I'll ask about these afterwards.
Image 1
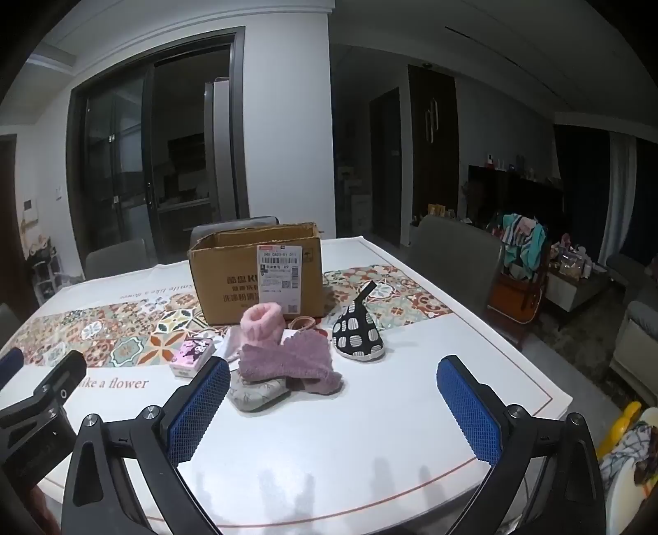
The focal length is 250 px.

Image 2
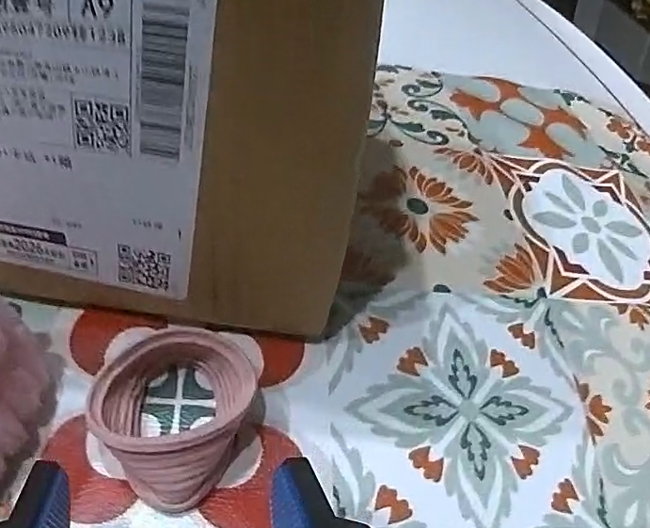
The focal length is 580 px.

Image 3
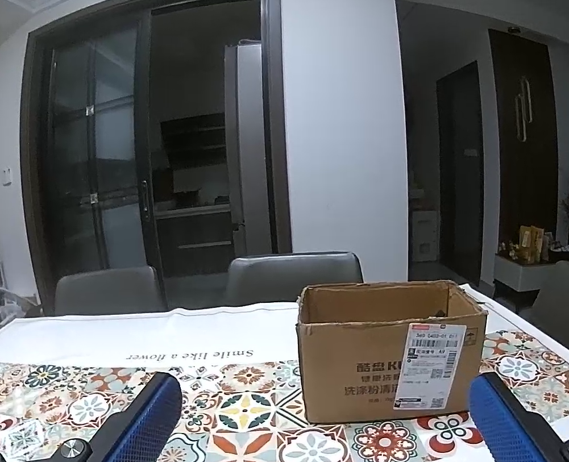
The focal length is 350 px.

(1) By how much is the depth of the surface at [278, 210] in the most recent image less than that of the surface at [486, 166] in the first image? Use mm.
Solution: 833 millimetres
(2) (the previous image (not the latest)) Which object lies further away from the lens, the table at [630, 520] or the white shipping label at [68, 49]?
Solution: the table
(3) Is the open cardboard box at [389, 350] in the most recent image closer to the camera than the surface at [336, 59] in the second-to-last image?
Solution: no
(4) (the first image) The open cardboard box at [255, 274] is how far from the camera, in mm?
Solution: around 411 millimetres
